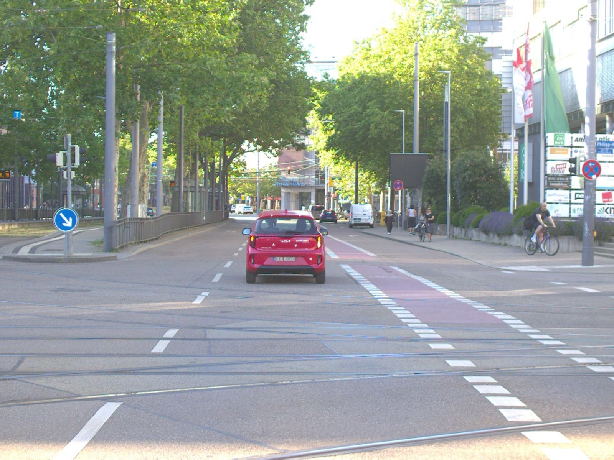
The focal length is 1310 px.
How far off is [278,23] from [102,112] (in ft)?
95.5

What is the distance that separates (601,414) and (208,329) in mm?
7363

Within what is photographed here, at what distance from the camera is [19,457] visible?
807 centimetres

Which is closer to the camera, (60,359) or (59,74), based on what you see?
(60,359)

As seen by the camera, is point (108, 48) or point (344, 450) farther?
point (108, 48)

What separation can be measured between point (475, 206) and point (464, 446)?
196ft

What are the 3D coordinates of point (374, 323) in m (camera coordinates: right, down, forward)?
(0.91, 1.26, 17.83)

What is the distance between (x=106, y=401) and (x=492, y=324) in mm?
8514

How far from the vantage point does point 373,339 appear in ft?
51.8

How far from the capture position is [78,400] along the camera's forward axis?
10411mm

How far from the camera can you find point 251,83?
42638 millimetres

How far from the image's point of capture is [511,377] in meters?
12.4

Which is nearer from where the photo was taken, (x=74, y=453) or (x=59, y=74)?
(x=74, y=453)

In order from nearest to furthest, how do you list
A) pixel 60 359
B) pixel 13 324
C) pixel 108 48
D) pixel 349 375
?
pixel 349 375 < pixel 60 359 < pixel 13 324 < pixel 108 48

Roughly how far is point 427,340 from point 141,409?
633 centimetres

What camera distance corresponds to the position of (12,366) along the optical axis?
1255 cm

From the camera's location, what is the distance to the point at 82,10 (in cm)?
4432

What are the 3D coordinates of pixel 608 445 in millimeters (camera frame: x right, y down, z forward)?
(2009, 1425, 8795)

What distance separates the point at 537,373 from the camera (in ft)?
41.8

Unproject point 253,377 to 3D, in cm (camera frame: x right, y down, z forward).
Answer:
(-50, 136, 1215)

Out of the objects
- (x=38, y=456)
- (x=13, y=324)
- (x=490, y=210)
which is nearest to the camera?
(x=38, y=456)

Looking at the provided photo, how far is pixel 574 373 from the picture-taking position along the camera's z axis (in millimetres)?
12775

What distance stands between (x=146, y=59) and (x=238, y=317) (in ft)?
96.5
